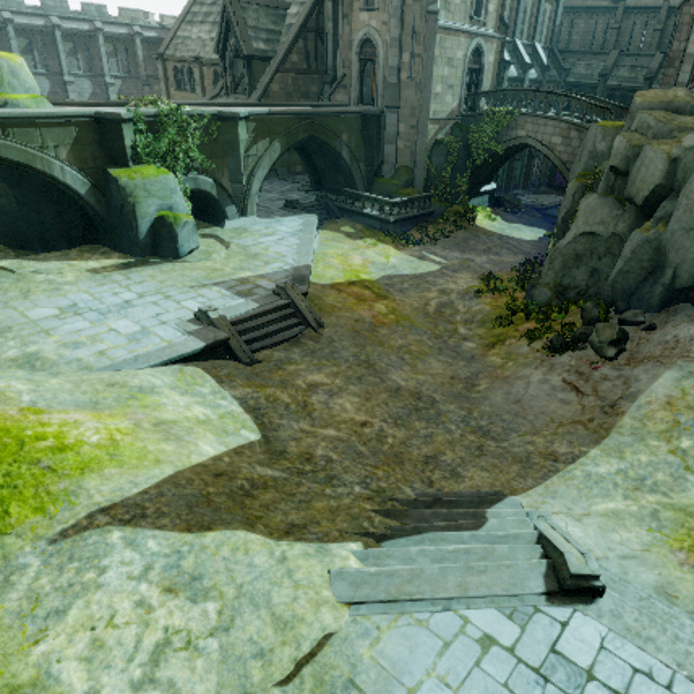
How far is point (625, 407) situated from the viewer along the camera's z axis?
1297cm

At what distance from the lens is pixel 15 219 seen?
21.1m

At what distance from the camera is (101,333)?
51.5 ft

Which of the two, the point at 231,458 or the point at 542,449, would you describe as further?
the point at 542,449

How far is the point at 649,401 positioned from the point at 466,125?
24.6 meters

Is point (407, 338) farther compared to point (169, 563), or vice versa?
point (407, 338)

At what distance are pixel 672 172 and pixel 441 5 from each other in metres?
18.6

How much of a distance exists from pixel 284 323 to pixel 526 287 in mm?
10923

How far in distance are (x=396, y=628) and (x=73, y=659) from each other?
4145 mm

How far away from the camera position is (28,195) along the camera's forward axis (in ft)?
68.6

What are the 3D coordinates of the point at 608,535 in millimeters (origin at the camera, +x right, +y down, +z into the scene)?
(5255, 3797, 9732)

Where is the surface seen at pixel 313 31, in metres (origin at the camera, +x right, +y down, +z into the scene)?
(-1.95, -20.40, 35.00)

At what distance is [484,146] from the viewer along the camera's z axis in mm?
31420

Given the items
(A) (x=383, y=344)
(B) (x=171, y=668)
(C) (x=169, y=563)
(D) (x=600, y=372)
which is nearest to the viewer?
(B) (x=171, y=668)

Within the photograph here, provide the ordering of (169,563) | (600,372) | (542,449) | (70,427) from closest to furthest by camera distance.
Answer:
(169,563), (70,427), (542,449), (600,372)

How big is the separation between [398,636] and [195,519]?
3.79m

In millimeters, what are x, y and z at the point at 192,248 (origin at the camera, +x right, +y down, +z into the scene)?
(-6131, -3908, 22021)

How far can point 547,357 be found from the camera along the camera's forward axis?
16178 mm

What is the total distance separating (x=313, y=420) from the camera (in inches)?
537

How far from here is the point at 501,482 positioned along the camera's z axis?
37.9ft

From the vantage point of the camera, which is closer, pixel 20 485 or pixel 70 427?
pixel 20 485

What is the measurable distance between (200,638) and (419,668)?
298cm

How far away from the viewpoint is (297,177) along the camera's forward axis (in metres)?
37.3
